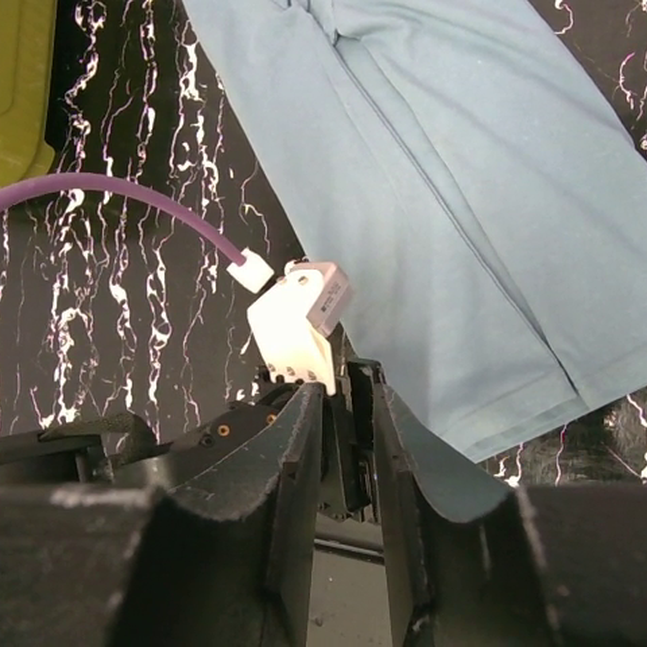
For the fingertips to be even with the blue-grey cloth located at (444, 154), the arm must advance 0.295 m.
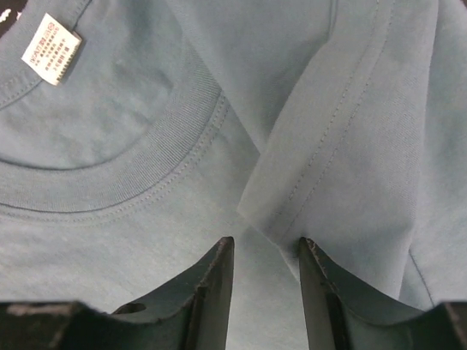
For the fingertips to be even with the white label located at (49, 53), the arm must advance 0.069 m.
